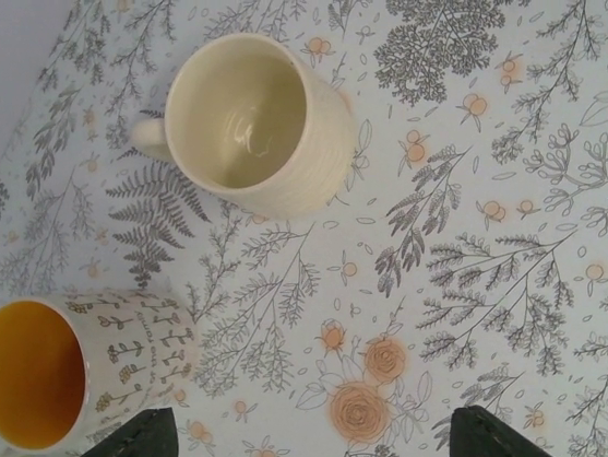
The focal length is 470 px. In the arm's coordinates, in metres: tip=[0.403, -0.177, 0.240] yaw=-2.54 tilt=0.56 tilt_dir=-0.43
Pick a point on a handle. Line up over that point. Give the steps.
Handle: pixel (147, 136)
Going straight down, the gripper lands at: (418, 324)
Error right in the picture ≈ -0.154 m
Error up in the picture ≈ 0.120 m
Picture right, in the arm's axes = (cos(yaw), sin(yaw)) = (cos(-2.54), sin(-2.54)) = (-0.824, -0.566)
Picture up, in the arm's axes = (-sin(yaw), cos(yaw)) = (0.566, -0.824)
Move = error right × picture right + error up × picture up = -0.154 × (-0.824, -0.566) + 0.120 × (0.566, -0.824) = (0.195, -0.012) m
Target = tip + move = (0.403, -0.177) + (0.195, -0.012) = (0.598, -0.189) m
Distance to move = √(0.195² + (-0.012)²) = 0.195 m
Lined up before the move (within 0.02 m)? 0.195 ≥ 0.02, so no
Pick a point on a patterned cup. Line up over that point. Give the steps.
Patterned cup: pixel (86, 358)
Going straight down, the gripper lands at: (418, 324)
Error right in the picture ≈ -0.161 m
Error up in the picture ≈ -0.010 m
Picture right, in the arm's axes = (cos(yaw), sin(yaw)) = (cos(-2.54), sin(-2.54)) = (-0.824, -0.566)
Picture up, in the arm's axes = (-sin(yaw), cos(yaw)) = (0.566, -0.824)
Move = error right × picture right + error up × picture up = -0.161 × (-0.824, -0.566) + (-0.010) × (0.566, -0.824) = (0.127, 0.099) m
Target = tip + move = (0.403, -0.177) + (0.127, 0.099) = (0.530, -0.078) m
Distance to move = √(0.127² + 0.099²) = 0.161 m
Lined up before the move (within 0.02 m)? 0.161 ≥ 0.02, so no
